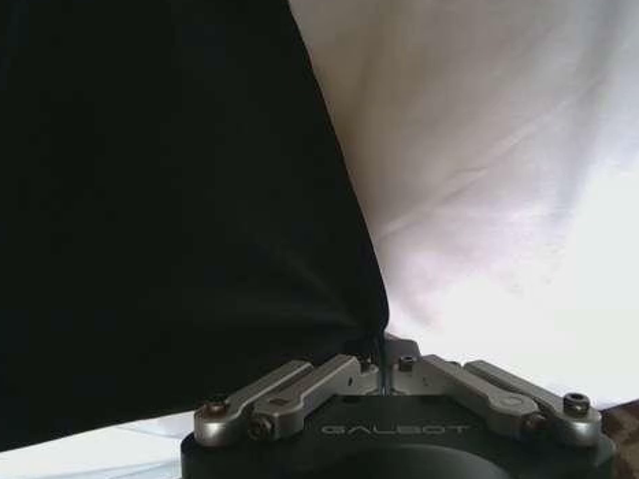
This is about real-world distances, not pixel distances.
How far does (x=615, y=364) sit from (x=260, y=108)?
0.661 ft

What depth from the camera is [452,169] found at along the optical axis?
232 millimetres

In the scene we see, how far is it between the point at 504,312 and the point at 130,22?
220 millimetres

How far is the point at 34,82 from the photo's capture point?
0.257 metres

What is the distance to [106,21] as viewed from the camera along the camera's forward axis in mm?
260

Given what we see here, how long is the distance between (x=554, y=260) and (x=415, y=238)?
60mm

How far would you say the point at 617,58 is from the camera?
21.2cm

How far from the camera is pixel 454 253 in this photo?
23.2 centimetres

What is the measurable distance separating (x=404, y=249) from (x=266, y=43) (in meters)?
0.120

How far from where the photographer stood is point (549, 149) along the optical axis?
0.721ft

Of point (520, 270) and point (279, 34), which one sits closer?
point (520, 270)

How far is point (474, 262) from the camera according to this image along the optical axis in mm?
230

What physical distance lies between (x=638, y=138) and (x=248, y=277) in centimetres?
17.5

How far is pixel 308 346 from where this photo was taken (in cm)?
23.6

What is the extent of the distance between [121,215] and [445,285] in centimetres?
14.9

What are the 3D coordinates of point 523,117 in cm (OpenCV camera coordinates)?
(8.7, -5.2, 22.3)

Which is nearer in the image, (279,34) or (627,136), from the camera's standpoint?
(627,136)

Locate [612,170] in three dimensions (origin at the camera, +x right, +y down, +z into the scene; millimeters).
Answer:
(122, -29, 215)

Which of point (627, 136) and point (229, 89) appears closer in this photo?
point (627, 136)

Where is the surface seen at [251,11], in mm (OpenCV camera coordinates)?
(-33, -112, 261)

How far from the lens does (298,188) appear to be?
0.245m
